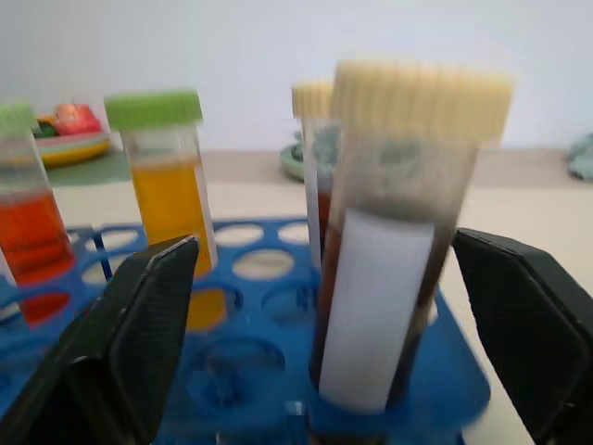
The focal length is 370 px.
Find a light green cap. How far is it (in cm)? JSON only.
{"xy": [146, 110], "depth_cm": 13.1}
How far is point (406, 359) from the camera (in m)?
0.09
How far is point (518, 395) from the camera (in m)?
0.07
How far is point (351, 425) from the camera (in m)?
0.09
